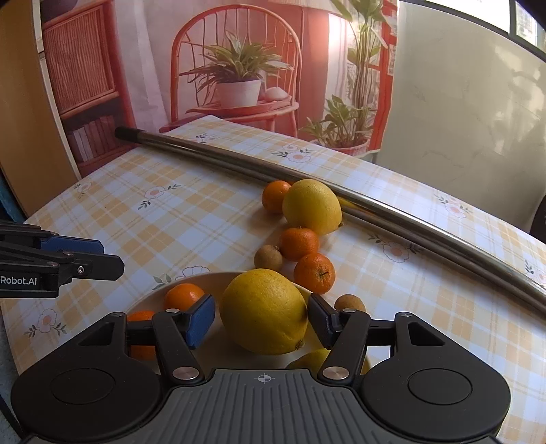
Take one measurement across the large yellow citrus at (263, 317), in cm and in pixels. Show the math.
Physical size: about 4.7 cm
Opposite edges: (263, 268), (263, 355)
Apparent size = 355 - 268 = 87 px
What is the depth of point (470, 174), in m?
0.940
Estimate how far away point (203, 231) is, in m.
0.278
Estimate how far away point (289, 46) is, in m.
0.619
